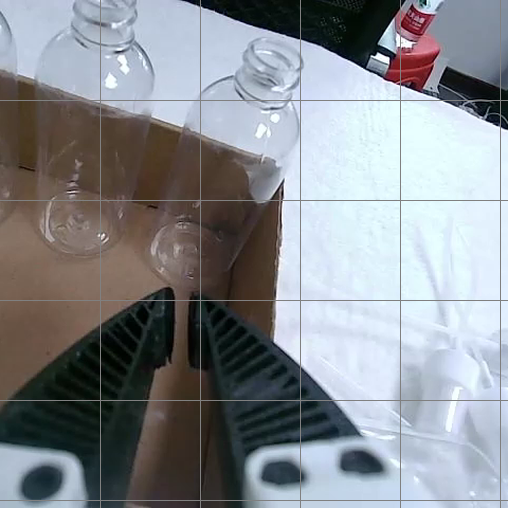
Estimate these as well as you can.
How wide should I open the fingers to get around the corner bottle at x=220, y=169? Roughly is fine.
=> 44 mm.
